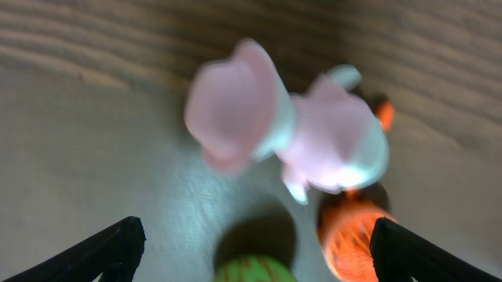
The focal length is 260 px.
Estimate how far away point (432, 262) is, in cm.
6.4
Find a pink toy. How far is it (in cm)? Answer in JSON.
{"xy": [248, 121], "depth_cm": 10.9}
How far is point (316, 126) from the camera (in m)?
0.126
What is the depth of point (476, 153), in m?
0.175
